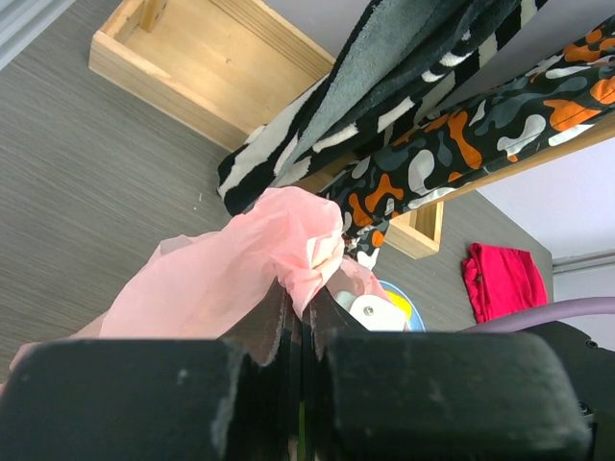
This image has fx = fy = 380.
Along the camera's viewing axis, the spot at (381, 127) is 34.9 centimeters out.
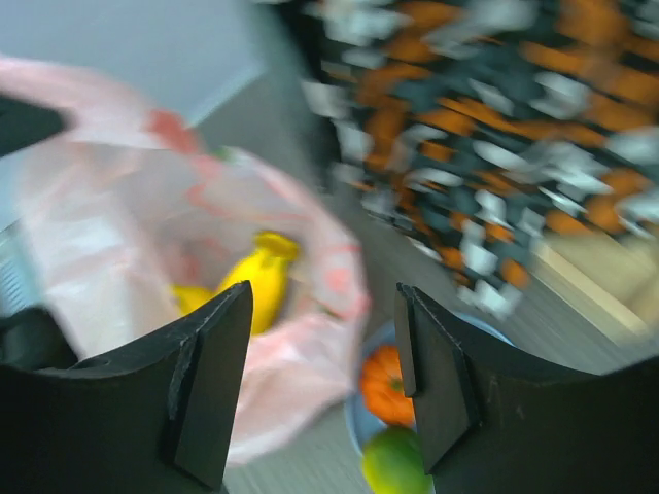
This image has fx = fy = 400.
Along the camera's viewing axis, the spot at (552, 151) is 33.6 centimeters out.
